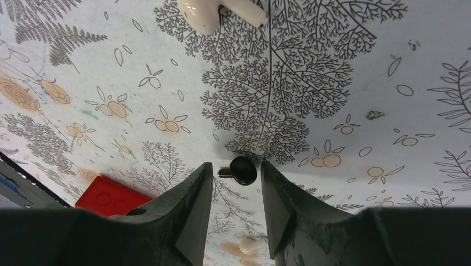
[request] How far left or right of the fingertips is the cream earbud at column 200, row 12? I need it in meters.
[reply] left 0.012 m
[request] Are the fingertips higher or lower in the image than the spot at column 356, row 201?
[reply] higher
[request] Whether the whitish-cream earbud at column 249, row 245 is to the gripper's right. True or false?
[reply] true
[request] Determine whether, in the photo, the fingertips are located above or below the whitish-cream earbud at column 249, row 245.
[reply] above
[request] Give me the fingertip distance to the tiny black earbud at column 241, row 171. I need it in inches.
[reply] 0.2 in
